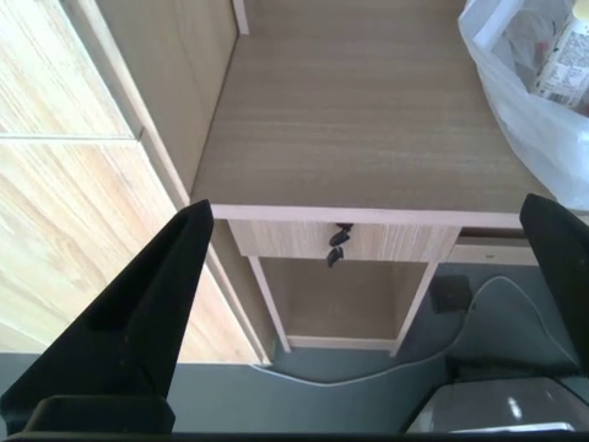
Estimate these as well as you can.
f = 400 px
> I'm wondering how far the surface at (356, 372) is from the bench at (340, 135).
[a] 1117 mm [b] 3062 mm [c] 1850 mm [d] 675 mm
d
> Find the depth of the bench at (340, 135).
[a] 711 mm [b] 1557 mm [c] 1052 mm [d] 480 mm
d
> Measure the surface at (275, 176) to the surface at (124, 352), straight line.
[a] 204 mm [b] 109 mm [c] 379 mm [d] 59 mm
c
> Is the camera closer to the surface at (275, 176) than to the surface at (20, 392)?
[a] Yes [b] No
b
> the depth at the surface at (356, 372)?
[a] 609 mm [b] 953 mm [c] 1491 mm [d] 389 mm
b
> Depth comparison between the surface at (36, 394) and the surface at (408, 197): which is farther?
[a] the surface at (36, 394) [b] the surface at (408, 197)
b
